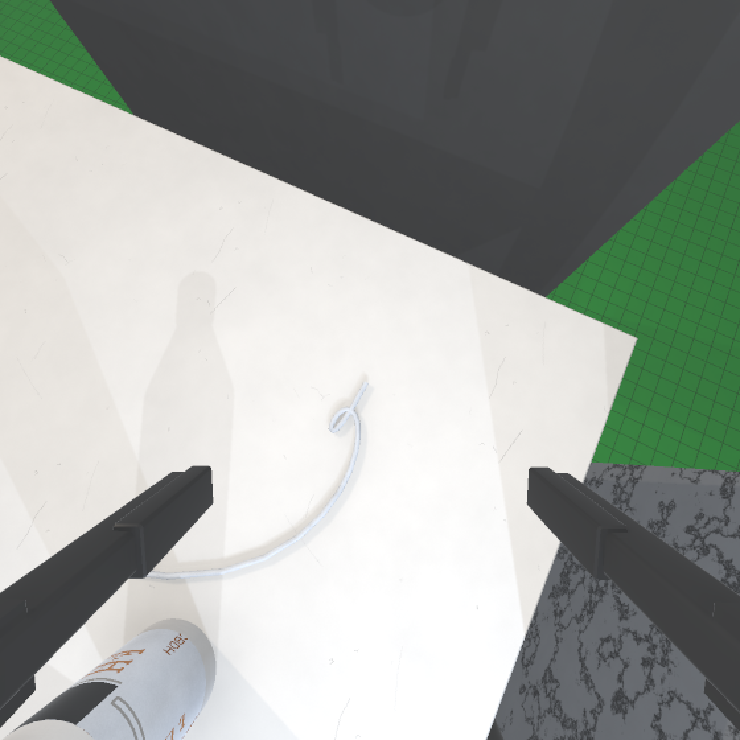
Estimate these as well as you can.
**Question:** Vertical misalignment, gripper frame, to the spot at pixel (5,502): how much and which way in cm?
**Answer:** down 8.5 cm

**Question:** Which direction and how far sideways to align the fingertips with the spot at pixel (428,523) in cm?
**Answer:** right 4.5 cm

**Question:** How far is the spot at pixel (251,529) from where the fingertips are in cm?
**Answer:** 19.6 cm

